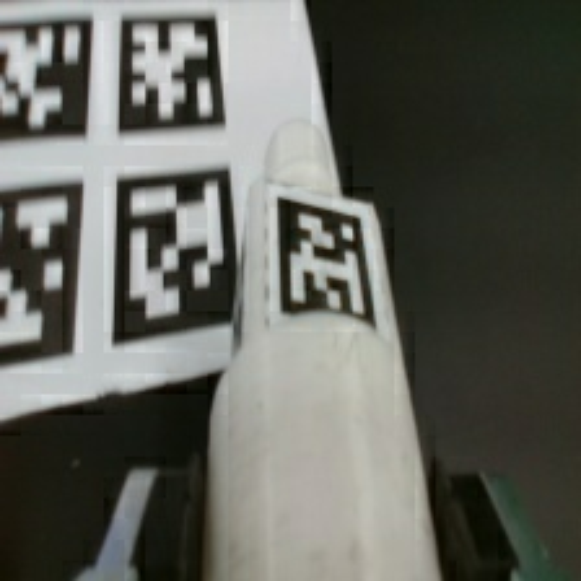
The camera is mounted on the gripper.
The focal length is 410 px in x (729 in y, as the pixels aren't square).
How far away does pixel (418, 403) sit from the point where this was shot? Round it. 6 in
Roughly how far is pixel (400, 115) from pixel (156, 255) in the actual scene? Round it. 5 in
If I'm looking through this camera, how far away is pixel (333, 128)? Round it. 8 in
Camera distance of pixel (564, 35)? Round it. 10 in
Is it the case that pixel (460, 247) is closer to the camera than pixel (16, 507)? Nope
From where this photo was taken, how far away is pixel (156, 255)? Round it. 6 in
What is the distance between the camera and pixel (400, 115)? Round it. 8 in
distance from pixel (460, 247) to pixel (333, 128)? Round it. 3 in
